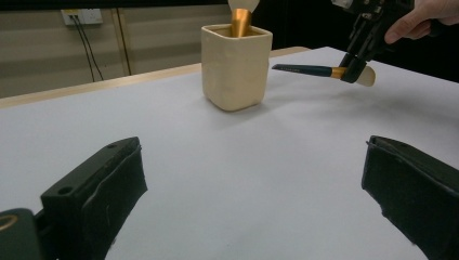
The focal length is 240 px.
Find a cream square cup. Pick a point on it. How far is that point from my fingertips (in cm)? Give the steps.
Where the fingertips would meet: at (249, 145), depth ~ 11.4 cm
Cream square cup: at (235, 56), depth ~ 30.0 cm
Forward = object depth - fingertip depth = 30.0 - 11.4 = 18.6 cm
Right of the fingertips ~ -0.3 cm
Down from the fingertips ~ -10.1 cm
Straight-line distance = sqrt(forward**2 + right**2 + down**2) = sqrt(18.6**2 + (-0.3)**2 + (-10.1)**2) = 21.2 cm
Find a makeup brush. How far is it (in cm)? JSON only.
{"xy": [333, 73], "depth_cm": 37.8}
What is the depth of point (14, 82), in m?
1.140
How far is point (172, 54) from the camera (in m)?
1.589
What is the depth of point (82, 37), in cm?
121.7
